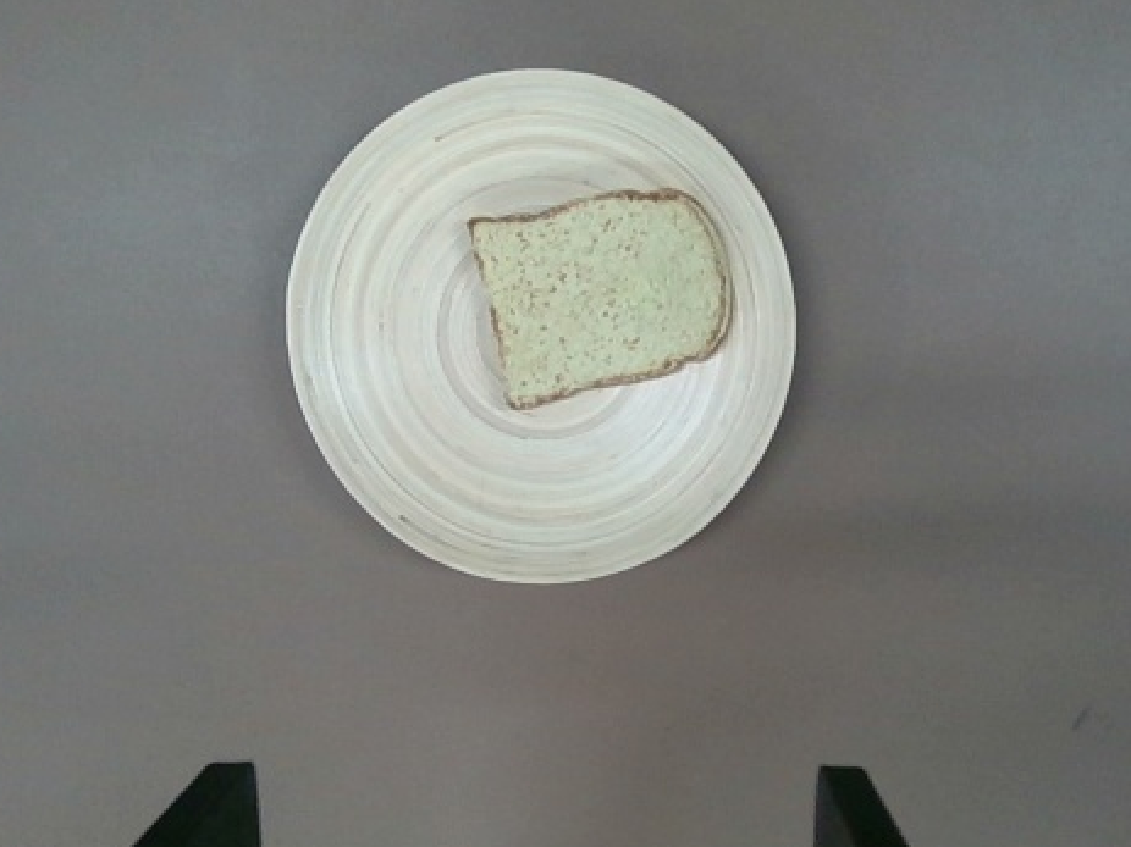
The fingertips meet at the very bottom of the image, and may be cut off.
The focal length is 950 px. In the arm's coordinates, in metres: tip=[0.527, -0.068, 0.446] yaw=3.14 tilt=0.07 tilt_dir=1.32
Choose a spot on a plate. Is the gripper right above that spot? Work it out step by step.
Plate: at (580, 489)
Where the gripper would land: (592, 456)
Gap right in the picture ~ -0.008 m
Gap up in the picture ~ -0.020 m
Picture right, in the arm's axes = (cos(yaw), sin(yaw)) = (cos(3.14), sin(3.14)) = (-1.000, 0.002)
Picture up, in the arm's axes = (-sin(yaw), cos(yaw)) = (-0.002, -1.000)
Move = gap right * picture right + gap up * picture up = -0.008 * (-1.000, 0.002) + (-0.020) * (-0.002, -1.000) = (0.008, 0.020) m
Goal = tip + move = (0.527, -0.068) + (0.008, 0.020) = (0.535, -0.048) m
Length of the move = sqrt(0.008**2 + 0.020**2) = 0.022 m
Lined up (within 0.02 m)? 0.022 >= 0.02, so no
